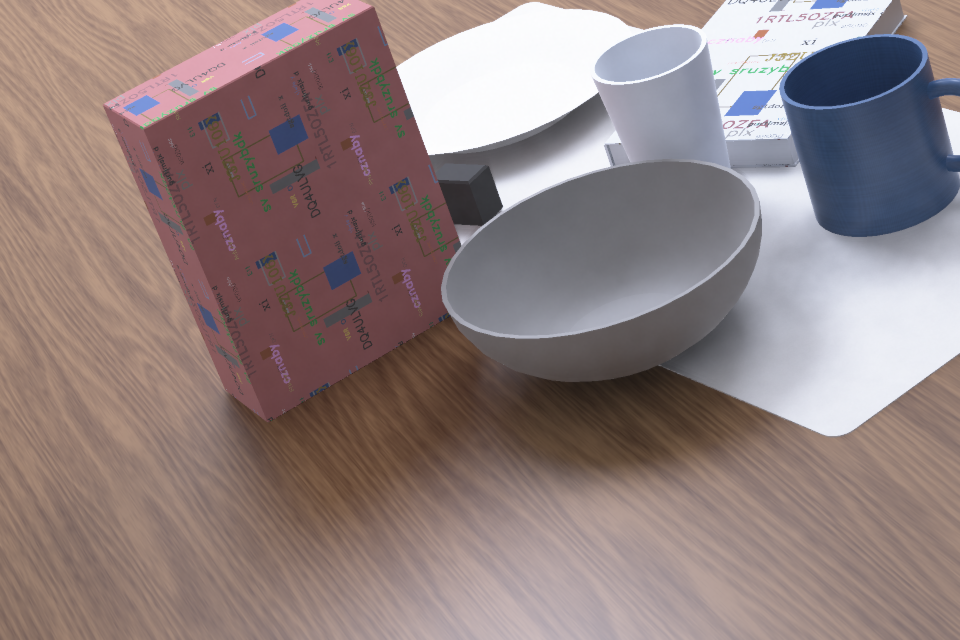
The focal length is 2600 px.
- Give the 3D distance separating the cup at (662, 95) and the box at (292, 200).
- 0.23 metres.
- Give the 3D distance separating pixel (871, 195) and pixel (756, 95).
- 0.19 metres.
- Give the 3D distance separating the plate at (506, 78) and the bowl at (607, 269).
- 0.34 metres.
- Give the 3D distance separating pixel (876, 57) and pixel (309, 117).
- 0.34 metres.
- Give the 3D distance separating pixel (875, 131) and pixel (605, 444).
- 0.24 metres.
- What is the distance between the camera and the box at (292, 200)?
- 1.52 metres.
